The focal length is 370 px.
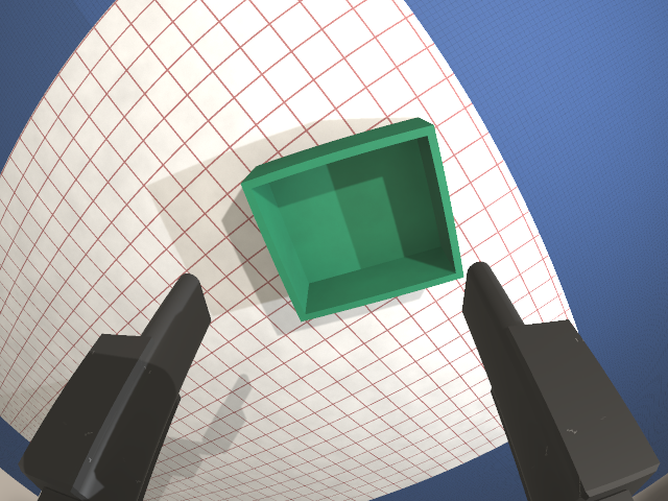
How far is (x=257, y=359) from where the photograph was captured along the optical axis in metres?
0.476

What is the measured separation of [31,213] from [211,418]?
412 millimetres

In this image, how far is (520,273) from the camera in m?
0.414

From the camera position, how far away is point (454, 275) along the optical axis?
0.343 meters

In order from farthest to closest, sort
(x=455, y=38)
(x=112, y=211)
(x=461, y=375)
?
1. (x=455, y=38)
2. (x=461, y=375)
3. (x=112, y=211)

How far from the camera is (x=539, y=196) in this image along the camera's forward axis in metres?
1.004

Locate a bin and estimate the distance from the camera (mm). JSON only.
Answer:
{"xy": [358, 218], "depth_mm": 383}

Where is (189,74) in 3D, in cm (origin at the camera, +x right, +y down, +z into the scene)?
(-14.5, -17.2, 31.9)

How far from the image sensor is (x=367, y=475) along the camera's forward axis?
61.4 cm

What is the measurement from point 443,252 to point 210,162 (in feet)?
0.861

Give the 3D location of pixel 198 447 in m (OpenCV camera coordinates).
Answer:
(-0.253, 0.358, 0.582)

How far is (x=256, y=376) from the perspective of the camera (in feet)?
1.609

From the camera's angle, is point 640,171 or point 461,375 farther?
point 640,171

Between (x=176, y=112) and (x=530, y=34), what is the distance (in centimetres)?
94.6

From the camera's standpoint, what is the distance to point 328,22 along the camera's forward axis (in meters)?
0.298

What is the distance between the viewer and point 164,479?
0.657m

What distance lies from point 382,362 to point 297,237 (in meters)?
0.210

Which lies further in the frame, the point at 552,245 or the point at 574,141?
the point at 552,245
